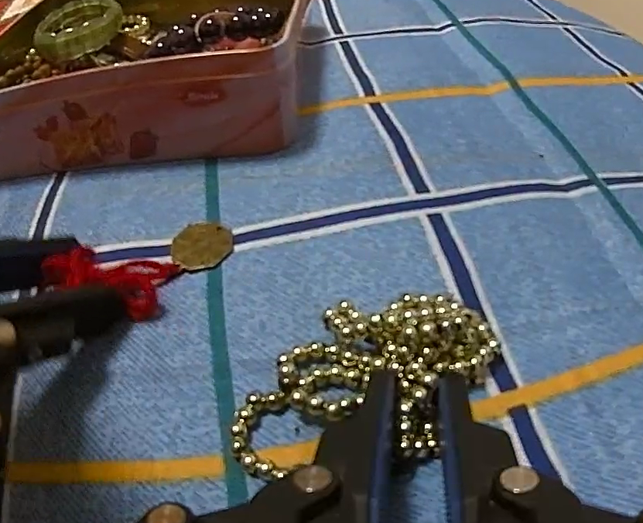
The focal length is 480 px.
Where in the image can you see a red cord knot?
[117, 276]

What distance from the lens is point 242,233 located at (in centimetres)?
16.7

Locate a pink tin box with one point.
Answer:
[132, 129]

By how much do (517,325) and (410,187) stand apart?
6.9 cm

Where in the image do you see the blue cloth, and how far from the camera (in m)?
[581,144], 0.187 m

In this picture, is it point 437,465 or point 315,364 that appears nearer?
point 437,465

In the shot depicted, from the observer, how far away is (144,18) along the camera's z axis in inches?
11.03

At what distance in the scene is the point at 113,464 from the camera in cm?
11.4

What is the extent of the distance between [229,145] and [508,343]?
0.134 meters

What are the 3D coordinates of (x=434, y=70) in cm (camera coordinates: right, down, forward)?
(5.8, -10.3, 23.5)

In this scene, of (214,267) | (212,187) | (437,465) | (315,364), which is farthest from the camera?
(212,187)

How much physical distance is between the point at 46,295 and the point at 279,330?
7.3cm

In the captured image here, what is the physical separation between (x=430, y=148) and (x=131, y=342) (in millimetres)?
137

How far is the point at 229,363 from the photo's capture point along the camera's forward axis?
134 mm

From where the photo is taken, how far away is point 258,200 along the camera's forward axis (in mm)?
177

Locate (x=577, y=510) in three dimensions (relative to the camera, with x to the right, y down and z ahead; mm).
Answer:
(39, 40, 60)

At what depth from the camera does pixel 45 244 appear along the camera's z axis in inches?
5.31

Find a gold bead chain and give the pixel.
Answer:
[380, 359]

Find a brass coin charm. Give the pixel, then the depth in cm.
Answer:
[202,245], 16.4 cm

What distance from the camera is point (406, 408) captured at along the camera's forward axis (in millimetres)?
116

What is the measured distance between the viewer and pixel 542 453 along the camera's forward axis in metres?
0.107

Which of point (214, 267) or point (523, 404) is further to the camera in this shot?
point (214, 267)
